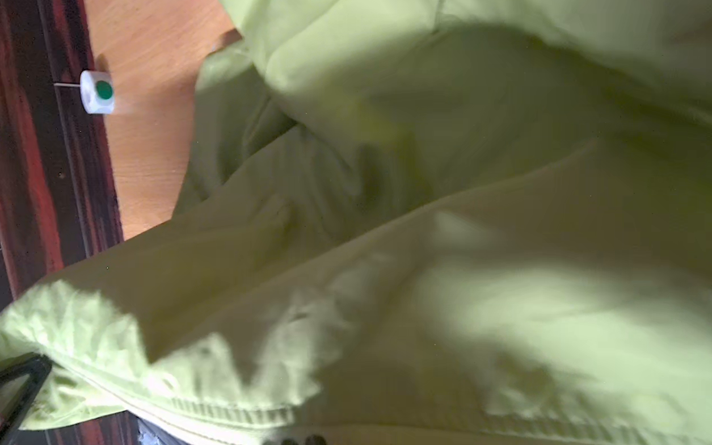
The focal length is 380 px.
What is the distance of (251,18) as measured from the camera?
0.831ft

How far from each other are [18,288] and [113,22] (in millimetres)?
405

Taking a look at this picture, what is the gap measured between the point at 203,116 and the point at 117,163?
308 mm

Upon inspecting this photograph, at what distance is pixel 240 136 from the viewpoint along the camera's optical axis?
0.312 meters

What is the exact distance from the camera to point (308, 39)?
0.218 metres

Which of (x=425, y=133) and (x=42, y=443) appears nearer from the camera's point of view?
(x=425, y=133)

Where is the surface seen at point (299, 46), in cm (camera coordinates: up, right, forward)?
(9.5, -3.4, 22.2)

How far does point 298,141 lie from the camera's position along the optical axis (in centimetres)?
26.3

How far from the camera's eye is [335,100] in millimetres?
218

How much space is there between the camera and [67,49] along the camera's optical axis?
56.3cm

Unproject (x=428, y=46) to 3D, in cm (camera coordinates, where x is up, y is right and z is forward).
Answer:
(7.8, 3.2, 19.2)

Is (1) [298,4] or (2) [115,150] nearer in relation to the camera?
(1) [298,4]

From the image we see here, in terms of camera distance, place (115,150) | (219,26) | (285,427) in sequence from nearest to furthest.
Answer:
(285,427)
(219,26)
(115,150)

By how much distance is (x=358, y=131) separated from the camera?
20.9cm

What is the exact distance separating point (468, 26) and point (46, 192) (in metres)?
0.660

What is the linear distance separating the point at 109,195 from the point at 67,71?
0.197 meters

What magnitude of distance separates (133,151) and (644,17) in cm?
54.7

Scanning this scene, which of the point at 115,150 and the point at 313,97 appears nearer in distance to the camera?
the point at 313,97

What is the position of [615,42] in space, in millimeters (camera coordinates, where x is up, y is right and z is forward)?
(55, 84, 144)

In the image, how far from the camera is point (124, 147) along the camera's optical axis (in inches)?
20.44

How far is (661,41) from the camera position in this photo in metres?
0.136

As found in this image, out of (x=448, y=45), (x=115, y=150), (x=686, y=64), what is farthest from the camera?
(x=115, y=150)

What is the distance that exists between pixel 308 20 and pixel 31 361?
32.7cm
